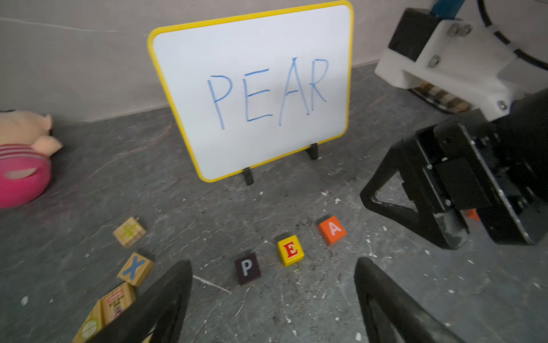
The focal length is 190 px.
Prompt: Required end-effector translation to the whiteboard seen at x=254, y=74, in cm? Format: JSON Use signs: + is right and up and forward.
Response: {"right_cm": -2.9, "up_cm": 6.9, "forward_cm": 24.9}

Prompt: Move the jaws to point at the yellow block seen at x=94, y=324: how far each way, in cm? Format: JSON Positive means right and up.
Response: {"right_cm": -20.9, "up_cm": -16.9}

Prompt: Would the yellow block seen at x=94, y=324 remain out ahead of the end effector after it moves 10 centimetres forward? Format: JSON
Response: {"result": false}

